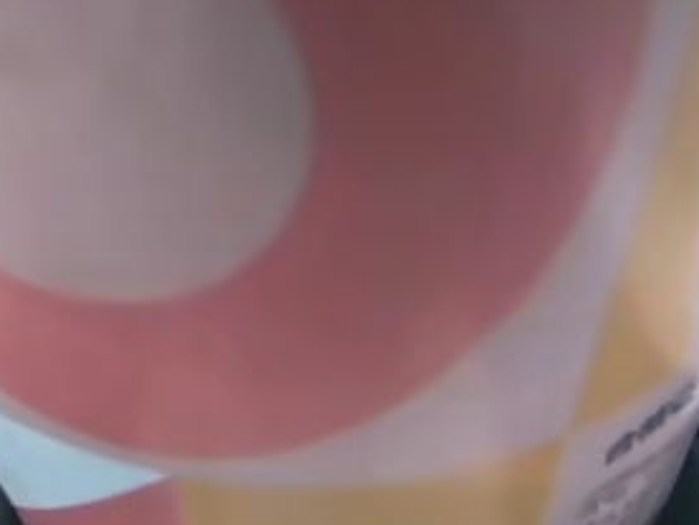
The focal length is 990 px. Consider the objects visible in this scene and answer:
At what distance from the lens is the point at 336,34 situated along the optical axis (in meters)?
0.044

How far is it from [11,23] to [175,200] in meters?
0.012

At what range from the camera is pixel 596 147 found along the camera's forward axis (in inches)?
2.05

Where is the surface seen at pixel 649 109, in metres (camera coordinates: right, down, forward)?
(0.015, -0.008, 0.052)

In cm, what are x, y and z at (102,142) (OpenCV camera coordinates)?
(-1.2, -0.6, 4.8)

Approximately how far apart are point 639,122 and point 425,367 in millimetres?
18

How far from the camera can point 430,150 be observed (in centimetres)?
4.9

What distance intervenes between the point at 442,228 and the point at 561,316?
0.036ft

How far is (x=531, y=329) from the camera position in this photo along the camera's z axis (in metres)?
0.058

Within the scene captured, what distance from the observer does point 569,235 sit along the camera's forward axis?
5.5cm

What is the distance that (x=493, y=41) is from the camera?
46 mm

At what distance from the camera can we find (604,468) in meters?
0.061

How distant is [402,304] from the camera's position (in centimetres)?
5.5

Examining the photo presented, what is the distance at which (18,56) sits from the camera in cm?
4.5

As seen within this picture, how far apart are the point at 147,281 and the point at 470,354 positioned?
0.062 feet

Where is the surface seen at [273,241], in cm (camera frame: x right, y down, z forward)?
(-0.4, -0.1, 5.1)

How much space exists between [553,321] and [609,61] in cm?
1.6

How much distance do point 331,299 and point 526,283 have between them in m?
0.011
